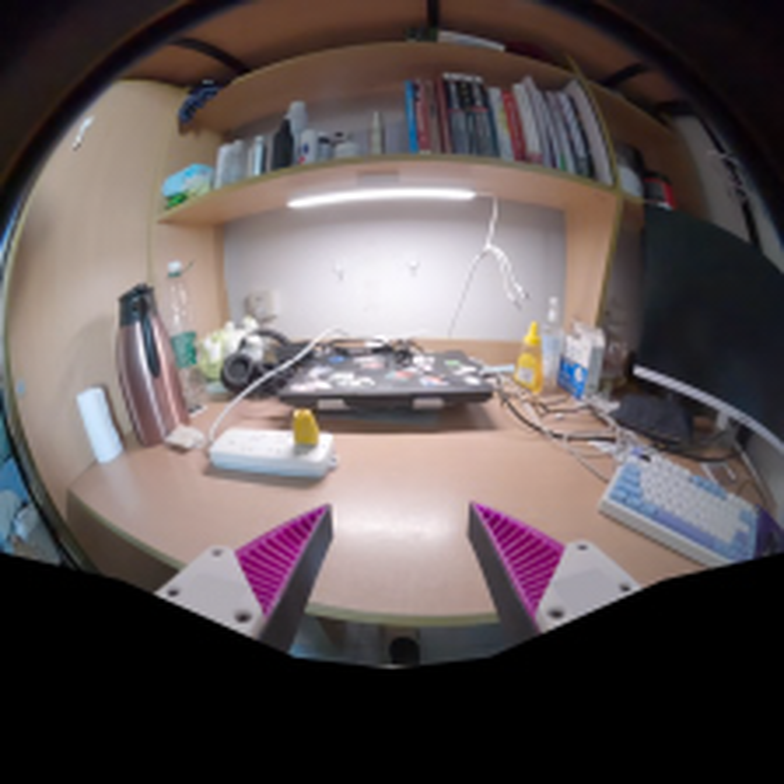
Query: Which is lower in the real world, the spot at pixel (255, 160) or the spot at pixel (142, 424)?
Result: spot at pixel (142, 424)
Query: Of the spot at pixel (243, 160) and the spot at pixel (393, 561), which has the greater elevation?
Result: spot at pixel (243, 160)
